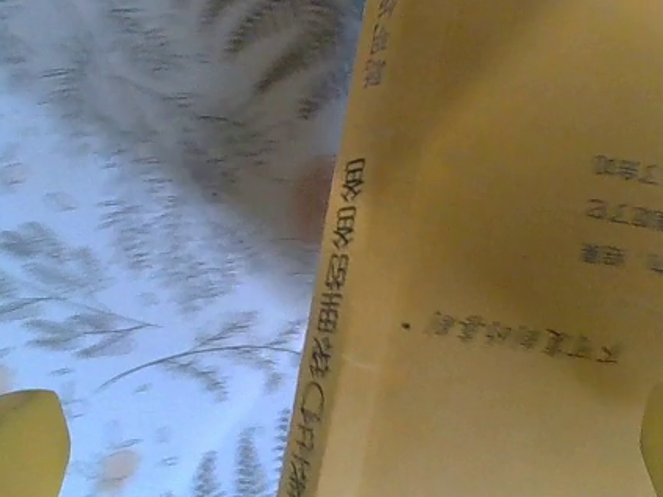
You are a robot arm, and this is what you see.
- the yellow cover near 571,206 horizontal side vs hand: right
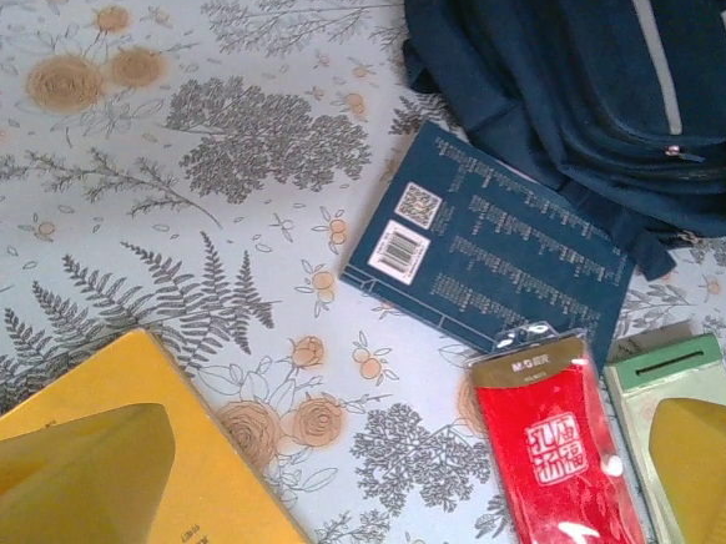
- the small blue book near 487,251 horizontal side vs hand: right
